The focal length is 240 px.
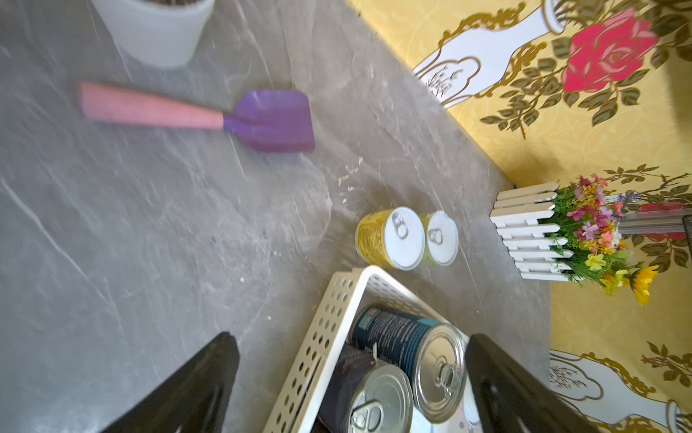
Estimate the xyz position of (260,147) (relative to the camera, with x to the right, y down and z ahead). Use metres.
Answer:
(-0.098, -0.066, 0.272)

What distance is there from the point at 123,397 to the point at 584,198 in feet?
2.283

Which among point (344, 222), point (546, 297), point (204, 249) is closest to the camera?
point (204, 249)

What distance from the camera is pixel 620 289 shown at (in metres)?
0.663

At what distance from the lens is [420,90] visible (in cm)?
47.8

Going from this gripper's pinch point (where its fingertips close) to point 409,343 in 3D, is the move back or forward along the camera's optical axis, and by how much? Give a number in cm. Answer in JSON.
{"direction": "forward", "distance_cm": 14.7}

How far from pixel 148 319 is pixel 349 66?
38.7 centimetres

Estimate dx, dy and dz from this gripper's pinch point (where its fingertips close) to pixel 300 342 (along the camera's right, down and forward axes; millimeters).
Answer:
(-55, 94, 185)

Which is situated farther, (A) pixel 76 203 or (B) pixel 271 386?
(B) pixel 271 386

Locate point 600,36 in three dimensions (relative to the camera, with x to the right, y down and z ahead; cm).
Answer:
(38.3, -24.6, 36.4)

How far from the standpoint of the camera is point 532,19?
0.370 metres

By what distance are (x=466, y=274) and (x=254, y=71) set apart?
489mm

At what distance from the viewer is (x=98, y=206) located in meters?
0.199

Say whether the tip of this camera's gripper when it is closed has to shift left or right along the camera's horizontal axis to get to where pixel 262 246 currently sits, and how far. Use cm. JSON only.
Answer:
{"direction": "left", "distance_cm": 9.5}

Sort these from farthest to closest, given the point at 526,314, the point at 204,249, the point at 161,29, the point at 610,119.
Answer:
the point at 526,314
the point at 610,119
the point at 204,249
the point at 161,29

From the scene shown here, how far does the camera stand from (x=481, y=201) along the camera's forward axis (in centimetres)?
55.8

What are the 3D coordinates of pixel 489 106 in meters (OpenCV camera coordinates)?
(0.304, -0.207, 0.518)

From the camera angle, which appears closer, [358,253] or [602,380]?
[358,253]

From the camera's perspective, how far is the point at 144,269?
0.692ft

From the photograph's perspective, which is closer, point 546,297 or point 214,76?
point 214,76

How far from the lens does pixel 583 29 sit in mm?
363

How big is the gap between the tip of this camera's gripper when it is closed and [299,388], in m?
0.192

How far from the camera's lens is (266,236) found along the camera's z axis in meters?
0.274

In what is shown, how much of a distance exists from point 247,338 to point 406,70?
48.2cm

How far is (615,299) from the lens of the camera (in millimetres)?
665

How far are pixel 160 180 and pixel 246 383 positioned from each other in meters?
0.204

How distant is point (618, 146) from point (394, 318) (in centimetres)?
61.8
